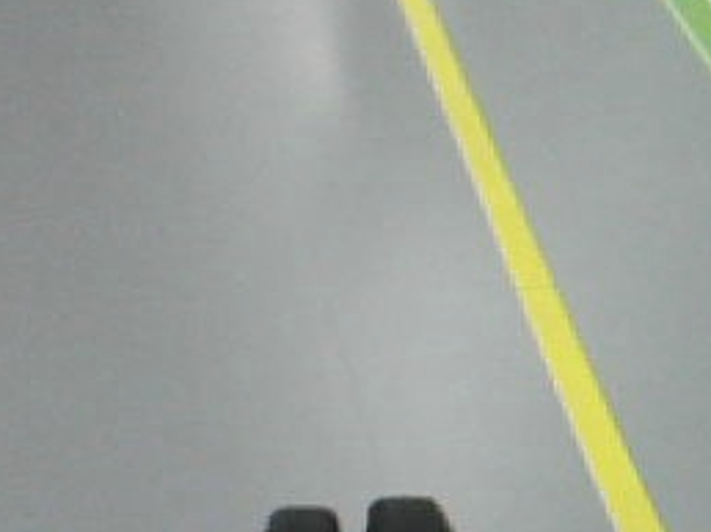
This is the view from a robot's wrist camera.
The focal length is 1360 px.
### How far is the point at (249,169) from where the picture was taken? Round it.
The estimated depth of the point at (249,169) from the camera is 187 cm.

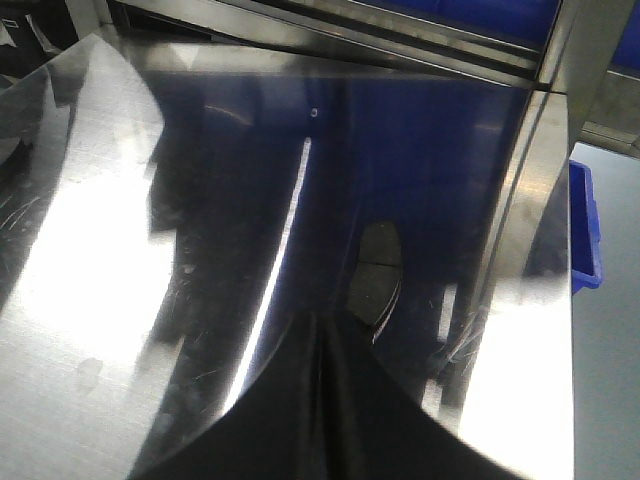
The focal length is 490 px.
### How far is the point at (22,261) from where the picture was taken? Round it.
The estimated depth of the point at (22,261) from the camera is 39 cm.

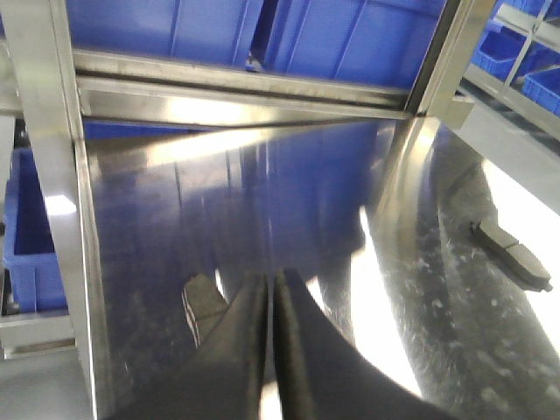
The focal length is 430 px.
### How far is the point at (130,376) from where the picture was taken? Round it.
The estimated depth of the point at (130,376) from the camera is 33 cm.

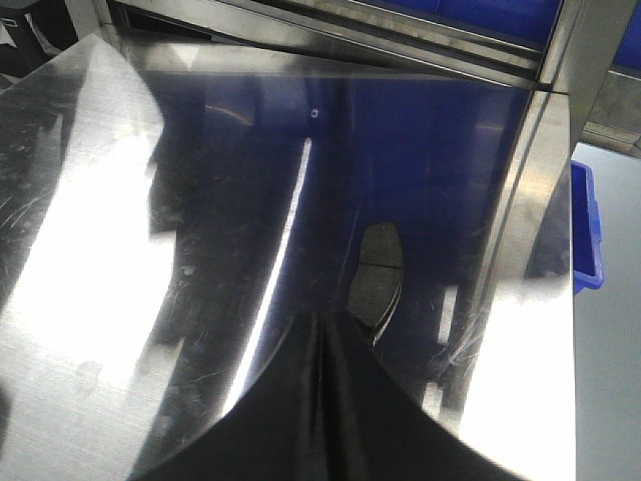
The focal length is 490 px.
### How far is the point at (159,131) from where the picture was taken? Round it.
The estimated depth of the point at (159,131) from the camera is 51 cm.

